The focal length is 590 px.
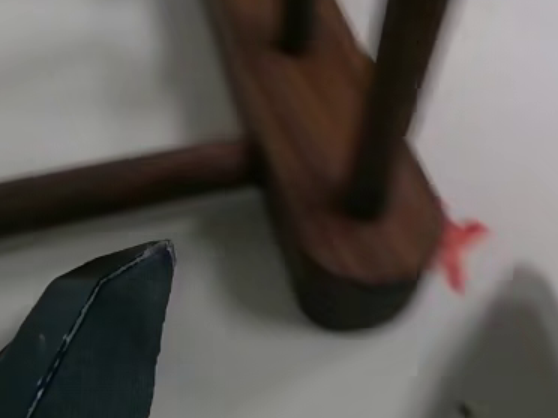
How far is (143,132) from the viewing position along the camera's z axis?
0.126 meters

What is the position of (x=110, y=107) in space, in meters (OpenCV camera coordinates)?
(-0.036, -0.022, 0.130)

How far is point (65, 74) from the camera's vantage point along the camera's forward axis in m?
0.134

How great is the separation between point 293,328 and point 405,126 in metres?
0.042

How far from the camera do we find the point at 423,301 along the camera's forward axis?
4.18 inches

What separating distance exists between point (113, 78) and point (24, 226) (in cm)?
4.2

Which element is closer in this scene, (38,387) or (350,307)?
(38,387)

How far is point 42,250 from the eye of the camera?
109 mm

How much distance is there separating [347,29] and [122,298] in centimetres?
7.3

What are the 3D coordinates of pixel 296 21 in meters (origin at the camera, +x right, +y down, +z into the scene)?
(0.003, -0.036, 0.113)

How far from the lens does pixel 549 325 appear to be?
104 mm

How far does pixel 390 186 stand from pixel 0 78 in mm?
91

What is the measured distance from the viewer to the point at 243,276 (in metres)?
0.108

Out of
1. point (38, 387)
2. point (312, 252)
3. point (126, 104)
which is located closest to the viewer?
point (38, 387)

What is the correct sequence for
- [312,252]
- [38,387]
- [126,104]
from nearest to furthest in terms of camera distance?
[38,387], [312,252], [126,104]

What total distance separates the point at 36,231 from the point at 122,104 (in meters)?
0.035

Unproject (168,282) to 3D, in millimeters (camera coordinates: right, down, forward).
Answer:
(-19, 13, 103)

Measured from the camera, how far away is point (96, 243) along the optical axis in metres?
0.110

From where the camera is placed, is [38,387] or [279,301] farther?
[279,301]

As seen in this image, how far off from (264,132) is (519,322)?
5.7cm

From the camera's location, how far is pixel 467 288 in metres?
0.108

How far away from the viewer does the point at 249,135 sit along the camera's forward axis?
0.386 feet

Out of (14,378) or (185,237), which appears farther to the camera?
(185,237)
